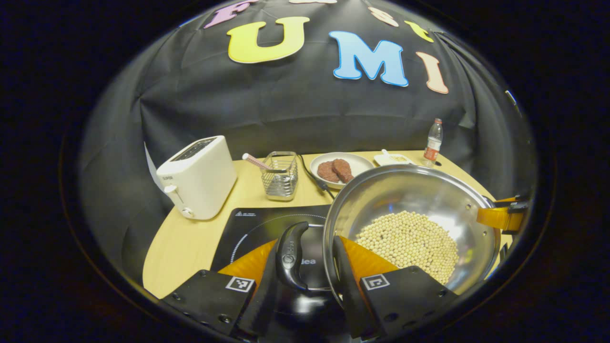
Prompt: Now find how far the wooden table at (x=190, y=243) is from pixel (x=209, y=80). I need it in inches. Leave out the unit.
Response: 25.5

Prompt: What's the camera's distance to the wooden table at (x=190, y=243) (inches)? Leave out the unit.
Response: 9.9

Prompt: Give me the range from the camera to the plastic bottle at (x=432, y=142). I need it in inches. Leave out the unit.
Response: 18.0

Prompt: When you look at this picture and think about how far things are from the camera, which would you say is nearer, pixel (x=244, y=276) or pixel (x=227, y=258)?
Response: pixel (x=244, y=276)

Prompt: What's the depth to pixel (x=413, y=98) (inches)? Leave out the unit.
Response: 20.3

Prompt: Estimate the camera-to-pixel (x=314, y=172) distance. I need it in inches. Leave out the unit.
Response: 19.9

